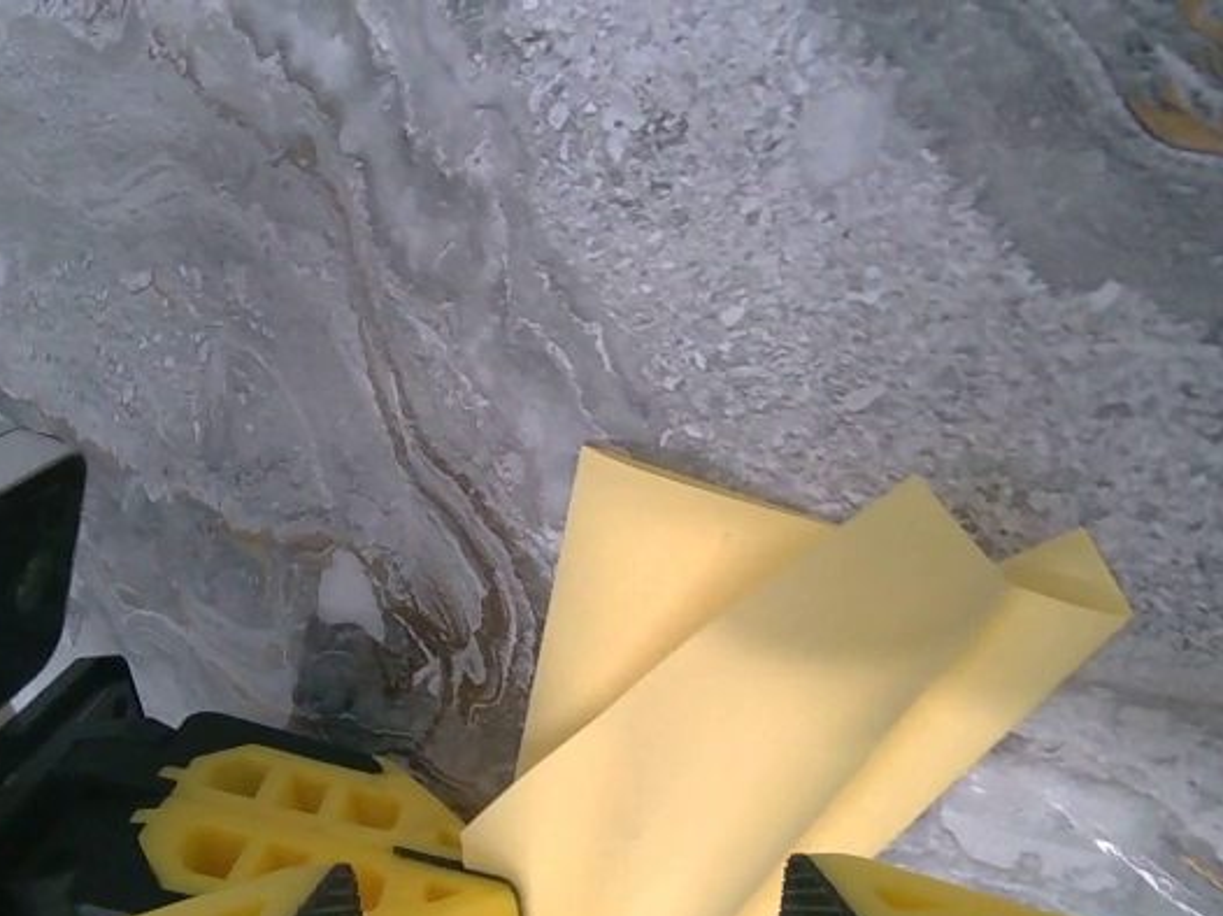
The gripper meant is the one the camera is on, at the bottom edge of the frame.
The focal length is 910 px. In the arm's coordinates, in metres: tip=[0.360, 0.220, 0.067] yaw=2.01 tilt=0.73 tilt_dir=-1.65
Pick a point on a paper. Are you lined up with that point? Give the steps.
Paper: pixel (768, 684)
Going straight down, the gripper lands at: (778, 772)
Offset right in the image ~ -0.002 m
Offset up in the image ~ 0.013 m
Image right, in the arm's axes = (cos(yaw), sin(yaw)) = (cos(2.01), sin(2.01)) = (-0.425, 0.905)
Image up, in the arm's axes = (-sin(yaw), cos(yaw)) = (-0.905, -0.425)
Move = offset right * image right + offset up * image up = -0.002 * (-0.425, 0.905) + 0.013 * (-0.905, -0.425) = (-0.011, -0.007) m
Goal = tip + move = (0.360, 0.220) + (-0.011, -0.007) = (0.349, 0.213) m
Distance to move = sqrt((-0.011)**2 + (-0.007)**2) = 0.013 m
Lined up (within 0.02 m)? 0.013 < 0.02, so yes
